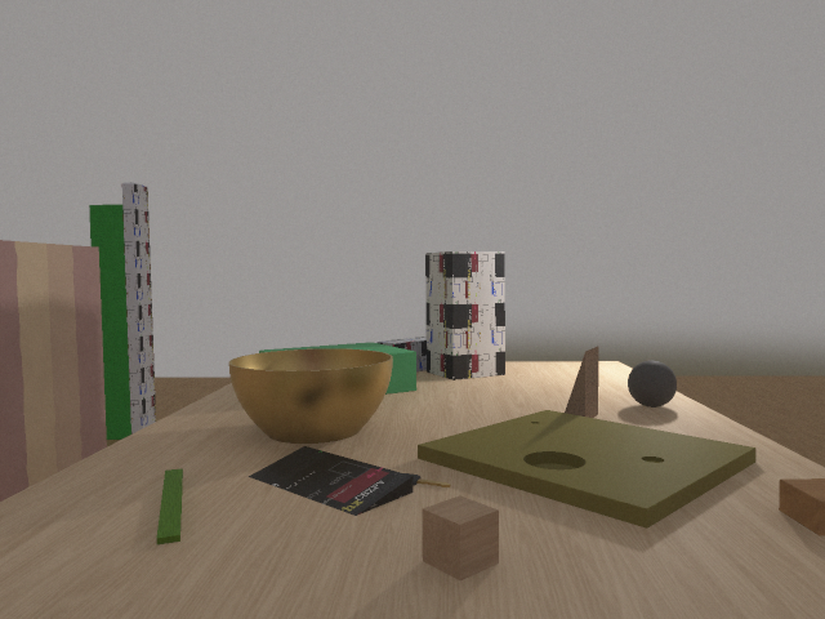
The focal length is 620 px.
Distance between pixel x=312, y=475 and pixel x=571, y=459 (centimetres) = 21.7 cm
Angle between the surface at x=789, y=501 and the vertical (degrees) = 0 degrees
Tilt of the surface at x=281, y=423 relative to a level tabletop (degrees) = 56 degrees
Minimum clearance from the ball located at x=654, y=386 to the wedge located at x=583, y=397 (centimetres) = 5.7 cm
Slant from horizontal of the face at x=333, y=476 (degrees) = 12 degrees
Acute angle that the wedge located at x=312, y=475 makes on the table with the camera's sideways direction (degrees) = 42 degrees
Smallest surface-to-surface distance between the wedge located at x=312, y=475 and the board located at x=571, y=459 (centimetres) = 6.2 cm
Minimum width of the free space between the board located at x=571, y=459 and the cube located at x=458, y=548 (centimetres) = 10.5 cm
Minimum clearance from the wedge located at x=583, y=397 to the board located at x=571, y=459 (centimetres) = 0.8 cm
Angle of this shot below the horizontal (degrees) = 3 degrees
